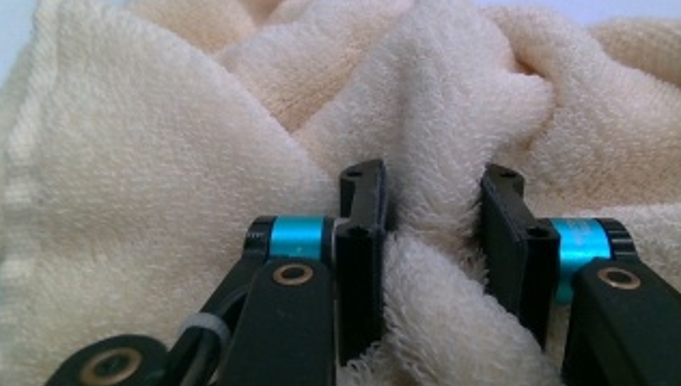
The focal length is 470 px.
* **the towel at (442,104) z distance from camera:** 10.5 cm
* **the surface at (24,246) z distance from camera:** 10.3 cm
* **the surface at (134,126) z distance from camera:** 11.3 cm
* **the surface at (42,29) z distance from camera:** 11.8 cm
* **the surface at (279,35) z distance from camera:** 16.4 cm
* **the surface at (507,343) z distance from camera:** 7.3 cm
